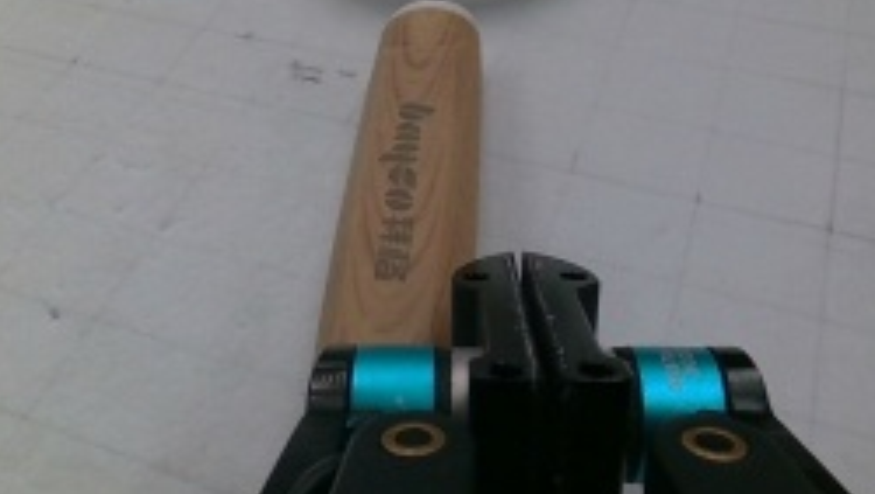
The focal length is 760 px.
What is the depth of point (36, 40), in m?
0.184
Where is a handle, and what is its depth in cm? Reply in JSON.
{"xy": [404, 222], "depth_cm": 11.5}
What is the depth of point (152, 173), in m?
0.156
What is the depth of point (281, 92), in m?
0.168
